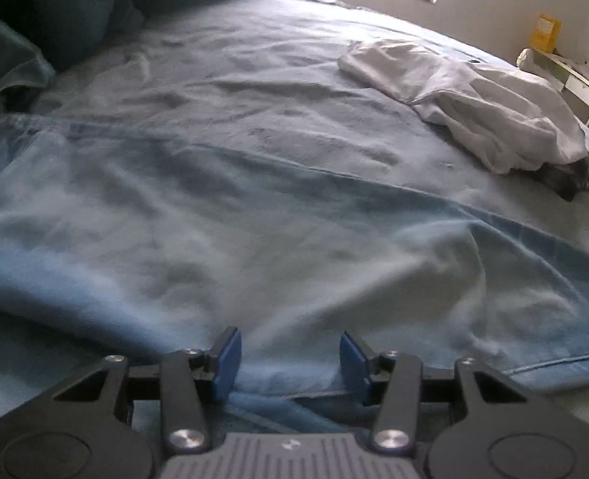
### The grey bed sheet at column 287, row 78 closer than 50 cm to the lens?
yes

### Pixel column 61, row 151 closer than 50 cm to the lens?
yes

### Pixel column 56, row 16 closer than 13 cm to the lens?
no

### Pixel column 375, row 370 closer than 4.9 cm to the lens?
no

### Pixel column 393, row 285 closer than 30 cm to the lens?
yes

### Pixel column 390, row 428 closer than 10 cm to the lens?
yes

